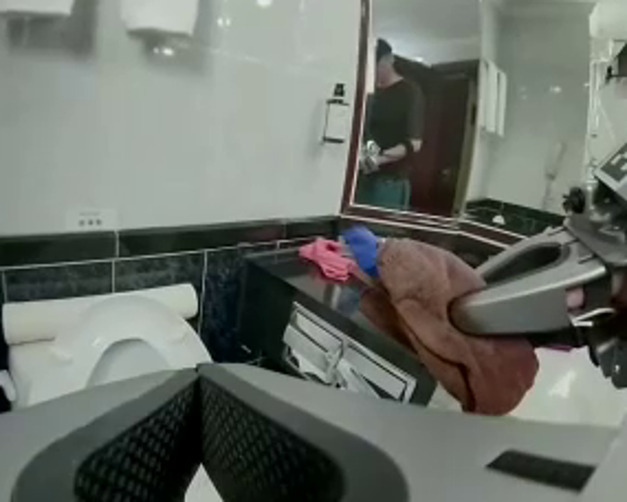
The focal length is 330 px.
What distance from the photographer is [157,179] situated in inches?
24.70

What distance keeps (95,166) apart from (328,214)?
2.343 ft

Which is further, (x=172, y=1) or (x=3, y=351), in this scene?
(x=3, y=351)

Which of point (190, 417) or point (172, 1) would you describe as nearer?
point (190, 417)

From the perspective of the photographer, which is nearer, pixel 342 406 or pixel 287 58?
pixel 342 406

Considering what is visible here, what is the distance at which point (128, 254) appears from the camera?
2.082ft

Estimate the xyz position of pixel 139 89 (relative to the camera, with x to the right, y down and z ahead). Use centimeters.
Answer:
(-32.3, -31.7, 53.3)

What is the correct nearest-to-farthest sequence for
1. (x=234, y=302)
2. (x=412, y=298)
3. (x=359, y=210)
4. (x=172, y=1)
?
(x=412, y=298)
(x=172, y=1)
(x=234, y=302)
(x=359, y=210)

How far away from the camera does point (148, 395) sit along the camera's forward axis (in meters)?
0.087

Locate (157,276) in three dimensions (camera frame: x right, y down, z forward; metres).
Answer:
(-0.350, 0.066, 0.706)

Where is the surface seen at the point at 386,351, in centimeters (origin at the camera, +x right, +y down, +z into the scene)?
(13.4, 17.9, 62.6)

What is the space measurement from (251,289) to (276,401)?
0.814m

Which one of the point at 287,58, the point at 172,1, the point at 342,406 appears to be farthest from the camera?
the point at 287,58

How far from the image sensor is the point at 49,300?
1.702ft

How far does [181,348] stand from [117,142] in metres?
0.414

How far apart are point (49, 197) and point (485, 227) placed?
117.4 cm

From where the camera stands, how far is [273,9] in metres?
0.694

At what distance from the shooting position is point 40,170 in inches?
17.64

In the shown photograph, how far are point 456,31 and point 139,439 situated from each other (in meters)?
1.257

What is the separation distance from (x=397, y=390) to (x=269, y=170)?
57.3 cm

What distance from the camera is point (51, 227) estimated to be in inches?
19.60

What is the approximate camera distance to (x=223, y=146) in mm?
717

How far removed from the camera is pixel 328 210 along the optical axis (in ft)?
3.487
